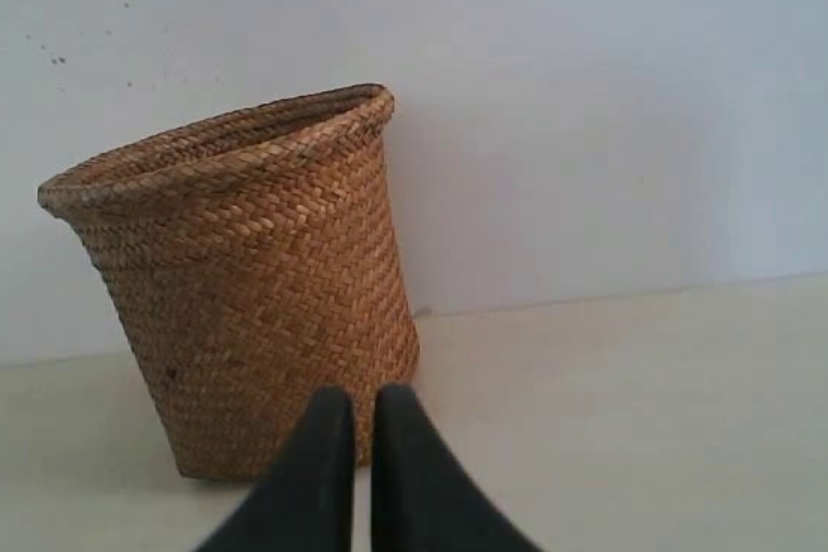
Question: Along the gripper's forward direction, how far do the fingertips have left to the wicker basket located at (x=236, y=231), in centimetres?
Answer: 31.6

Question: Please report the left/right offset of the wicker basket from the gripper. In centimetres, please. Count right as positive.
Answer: -7.3

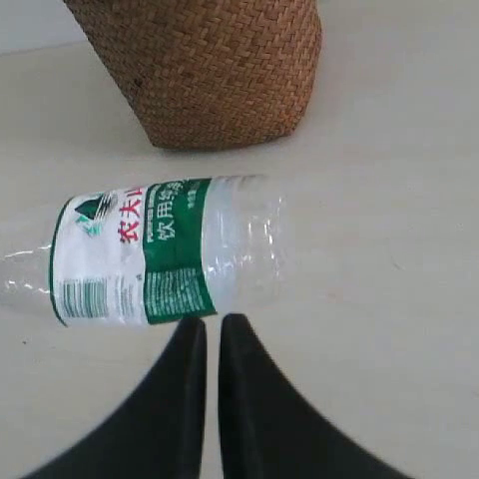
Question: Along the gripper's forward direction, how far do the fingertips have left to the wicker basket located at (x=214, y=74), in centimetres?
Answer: 32.2

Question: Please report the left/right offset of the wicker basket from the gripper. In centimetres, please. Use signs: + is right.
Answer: +0.4

